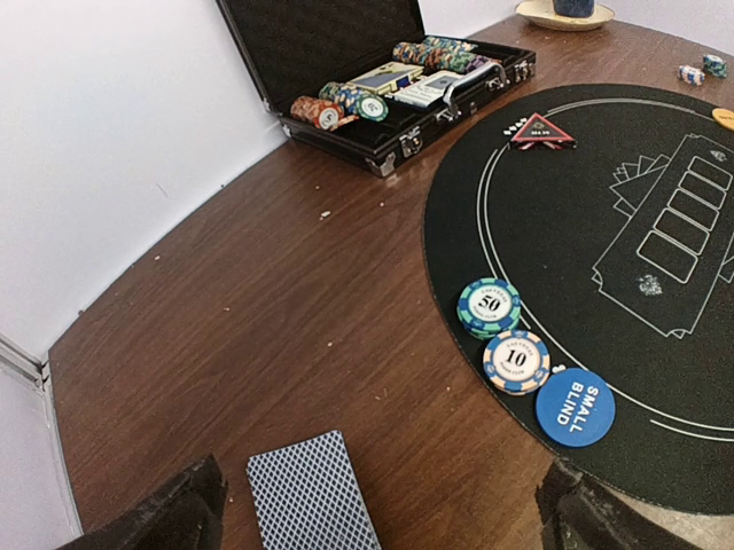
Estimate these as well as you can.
1. For my depth test, please say which of the red triangle at 541,131 and the open case at 401,93 is the farther object.
A) the open case B) the red triangle
A
2. For this photo, is the teal chip at 490,305 or point 244,322 closer to the camera?
A) point 244,322 B) the teal chip at 490,305
B
3. what depth is the white chip at 516,361 at
A) 42 centimeters B) 21 centimeters
B
4. Say which is nearer to the lens: point 645,493 or point 151,237.
A) point 151,237 B) point 645,493
B
5. How far into the scene is the blue button at 574,406, counting from the camera?
A) 19 centimeters B) 9 centimeters
A
6. How far is point 643,31 from me, looking through this camera?
A) 12 centimeters B) 24 centimeters C) 104 centimeters D) 50 centimeters
D
7. Tell me which of point 607,470 and point 158,366 sits nearer to the lens.
A) point 158,366 B) point 607,470
B
8. distance camera point 576,431
A) 6 centimeters B) 19 centimeters C) 11 centimeters D) 3 centimeters
B
